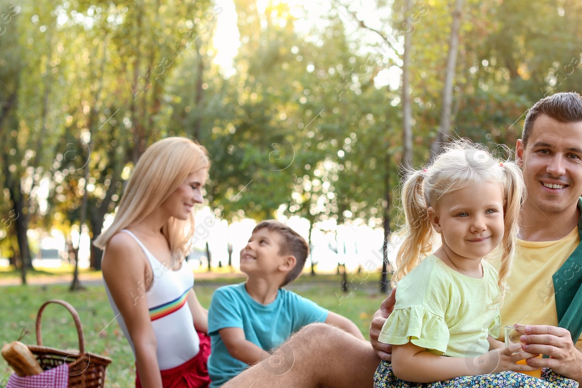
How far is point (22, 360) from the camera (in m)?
3.938
